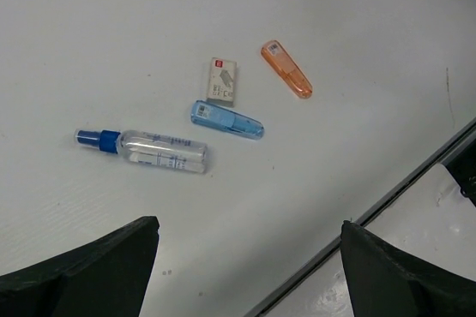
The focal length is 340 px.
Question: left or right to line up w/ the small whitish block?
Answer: Left.

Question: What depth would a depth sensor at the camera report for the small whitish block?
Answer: 0.391 metres.

